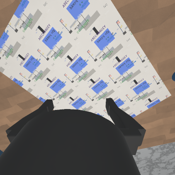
**Can you tell if the spot at (166,127) is more than 0.5 meters away from the camera? True or false?**
false

**I need the actual distance from the spot at (166,127) to the spot at (135,78), not the on-screen one.**
Just about 0.173 meters.

**Quick one: depth of the spot at (84,31)?**
0.138 meters or so.

**How far from the spot at (119,101) is the spot at (155,73)?**
It's about 0.085 meters.

